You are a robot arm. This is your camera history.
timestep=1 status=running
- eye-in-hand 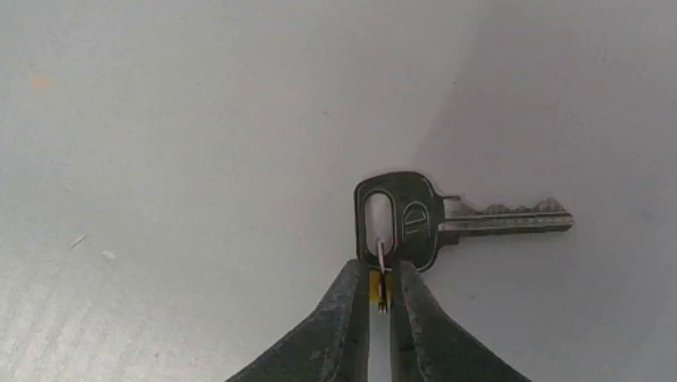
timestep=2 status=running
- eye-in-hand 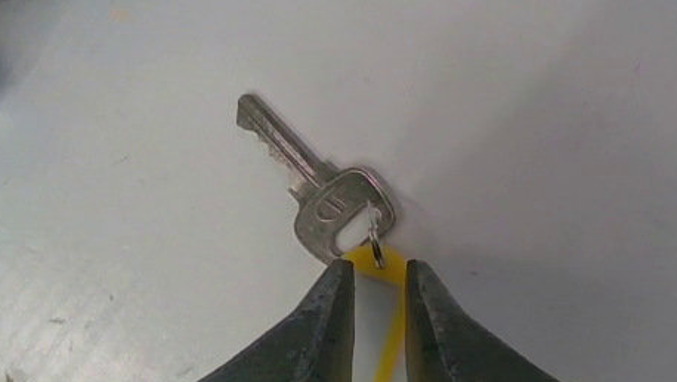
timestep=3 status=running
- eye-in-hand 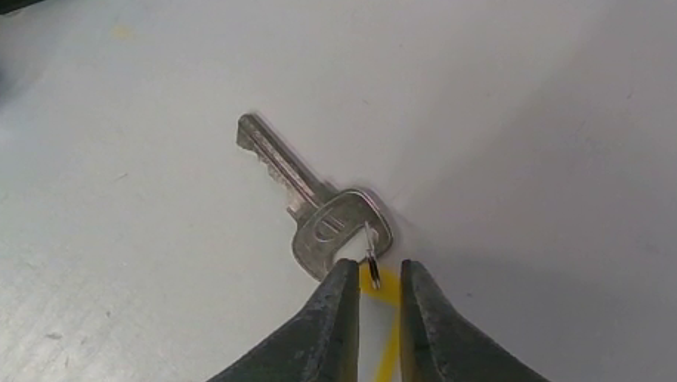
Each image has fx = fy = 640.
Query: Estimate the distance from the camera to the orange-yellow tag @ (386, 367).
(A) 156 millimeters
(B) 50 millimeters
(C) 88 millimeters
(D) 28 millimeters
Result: A
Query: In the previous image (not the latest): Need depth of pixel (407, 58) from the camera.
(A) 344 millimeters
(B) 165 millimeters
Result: B
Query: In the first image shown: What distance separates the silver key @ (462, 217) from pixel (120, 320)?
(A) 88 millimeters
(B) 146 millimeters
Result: A
